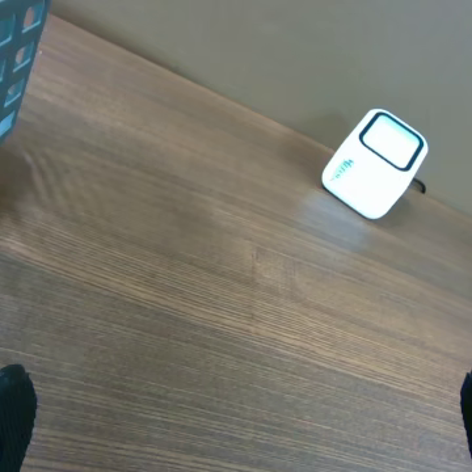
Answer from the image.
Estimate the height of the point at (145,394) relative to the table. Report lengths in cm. It's 0.0 centimetres up.
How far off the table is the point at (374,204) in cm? It's 2.1 centimetres up.
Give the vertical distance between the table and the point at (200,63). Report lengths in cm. It's 2.3 centimetres up.
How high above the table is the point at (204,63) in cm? It's 2.5 centimetres up.
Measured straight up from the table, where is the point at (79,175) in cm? Its height is 0.0 centimetres.
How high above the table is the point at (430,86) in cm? Its height is 13.6 centimetres.
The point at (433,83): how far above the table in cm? Its height is 14.1 centimetres.
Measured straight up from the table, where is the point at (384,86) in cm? It's 10.8 centimetres up.
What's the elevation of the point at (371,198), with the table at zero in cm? It's 2.5 centimetres up.
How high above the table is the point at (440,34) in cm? It's 19.2 centimetres up.
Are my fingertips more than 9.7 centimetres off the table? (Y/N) Y
